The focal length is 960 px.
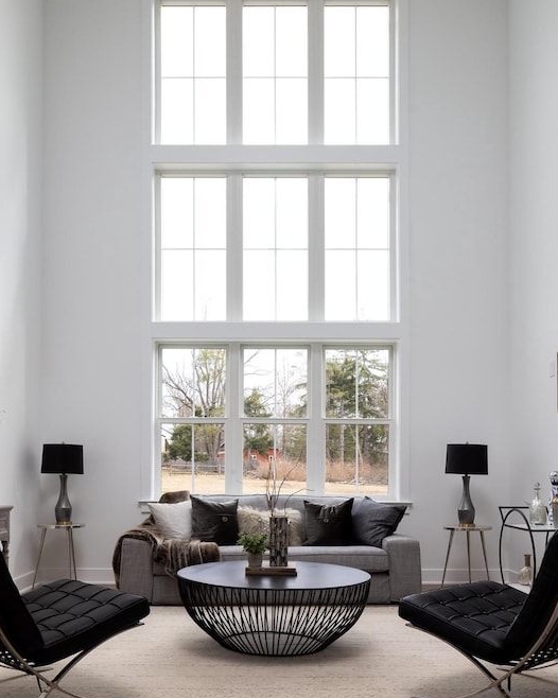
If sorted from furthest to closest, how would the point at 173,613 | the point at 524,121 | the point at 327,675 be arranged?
the point at 524,121
the point at 173,613
the point at 327,675

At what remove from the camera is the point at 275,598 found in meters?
5.35

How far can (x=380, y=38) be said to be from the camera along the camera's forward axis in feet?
29.8

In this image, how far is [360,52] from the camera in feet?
29.8

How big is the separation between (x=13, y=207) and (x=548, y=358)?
4.46 metres

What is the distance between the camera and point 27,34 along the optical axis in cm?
830

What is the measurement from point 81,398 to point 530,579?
4.11 metres

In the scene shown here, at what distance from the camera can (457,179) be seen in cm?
876

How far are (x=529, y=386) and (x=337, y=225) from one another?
91.8 inches

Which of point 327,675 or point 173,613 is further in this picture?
point 173,613

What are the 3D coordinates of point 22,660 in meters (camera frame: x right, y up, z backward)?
(-1.04, -1.27, -3.93)

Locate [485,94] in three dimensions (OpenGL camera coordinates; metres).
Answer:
(1.89, 2.33, -8.81)

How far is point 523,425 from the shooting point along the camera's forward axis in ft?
27.0

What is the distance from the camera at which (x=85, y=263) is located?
8711mm

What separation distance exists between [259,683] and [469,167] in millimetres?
5516

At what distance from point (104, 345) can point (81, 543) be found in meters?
1.76

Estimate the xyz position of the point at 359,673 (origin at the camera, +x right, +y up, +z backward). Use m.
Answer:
(0.41, -1.68, -5.01)

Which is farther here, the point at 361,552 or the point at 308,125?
the point at 308,125

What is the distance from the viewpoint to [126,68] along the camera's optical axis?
8829 mm

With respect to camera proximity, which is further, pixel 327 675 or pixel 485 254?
pixel 485 254

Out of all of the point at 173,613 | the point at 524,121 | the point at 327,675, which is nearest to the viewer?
the point at 327,675

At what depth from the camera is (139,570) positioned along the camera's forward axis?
23.8 feet

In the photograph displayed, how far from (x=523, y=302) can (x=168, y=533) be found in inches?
140
